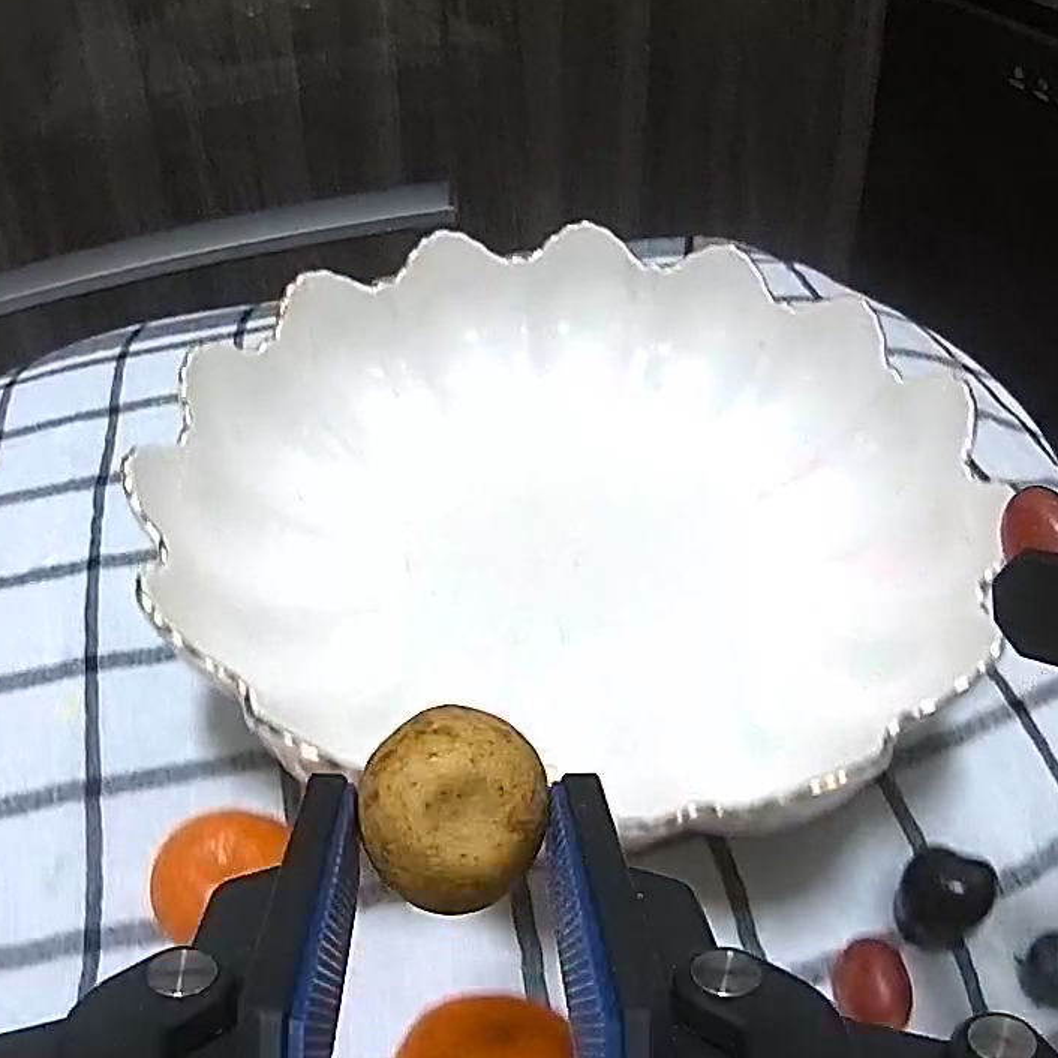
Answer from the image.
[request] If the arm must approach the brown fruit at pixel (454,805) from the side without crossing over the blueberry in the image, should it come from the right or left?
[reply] left
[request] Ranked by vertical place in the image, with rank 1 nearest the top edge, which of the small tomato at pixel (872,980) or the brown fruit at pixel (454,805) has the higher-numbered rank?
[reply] the small tomato
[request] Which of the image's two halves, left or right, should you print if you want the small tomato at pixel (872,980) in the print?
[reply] right
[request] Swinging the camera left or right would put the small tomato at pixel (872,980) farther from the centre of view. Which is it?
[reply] left
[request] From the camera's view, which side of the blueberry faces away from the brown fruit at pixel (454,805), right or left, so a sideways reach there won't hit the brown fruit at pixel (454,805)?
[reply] right
